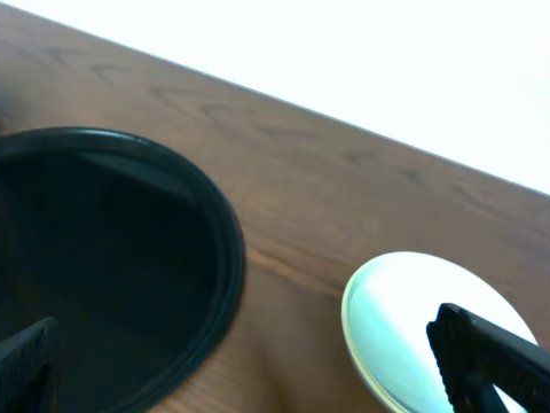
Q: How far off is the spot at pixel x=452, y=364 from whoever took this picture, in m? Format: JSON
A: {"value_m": 0.092}
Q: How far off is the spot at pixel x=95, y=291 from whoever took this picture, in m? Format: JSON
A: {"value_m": 0.332}
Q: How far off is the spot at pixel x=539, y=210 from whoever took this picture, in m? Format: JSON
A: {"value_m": 0.610}
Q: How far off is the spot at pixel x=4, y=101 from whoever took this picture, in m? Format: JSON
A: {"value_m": 0.475}
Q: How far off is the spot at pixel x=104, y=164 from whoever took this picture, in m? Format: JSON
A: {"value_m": 0.442}
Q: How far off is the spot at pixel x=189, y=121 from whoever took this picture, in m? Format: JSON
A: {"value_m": 0.547}
